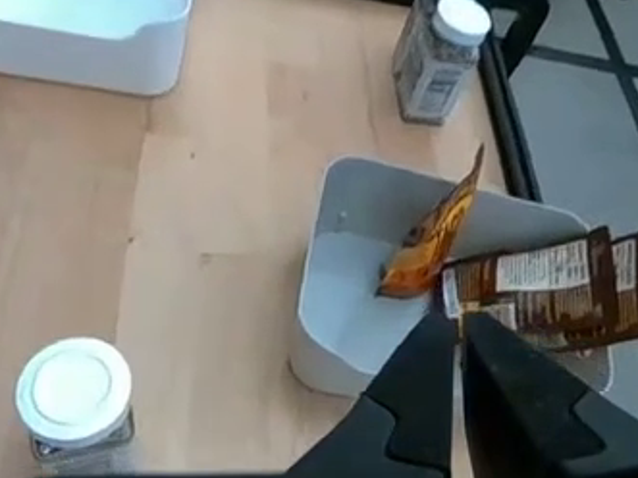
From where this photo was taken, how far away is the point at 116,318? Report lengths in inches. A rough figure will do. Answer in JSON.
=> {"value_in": 16}
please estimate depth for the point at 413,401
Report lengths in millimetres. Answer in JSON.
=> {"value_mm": 72}
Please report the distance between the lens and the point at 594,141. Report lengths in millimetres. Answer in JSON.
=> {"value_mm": 1854}
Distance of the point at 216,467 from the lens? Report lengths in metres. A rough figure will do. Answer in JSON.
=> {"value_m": 0.37}
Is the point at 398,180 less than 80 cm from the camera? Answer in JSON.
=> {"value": true}
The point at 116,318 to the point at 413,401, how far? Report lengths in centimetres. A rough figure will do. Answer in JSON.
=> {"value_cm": 36}
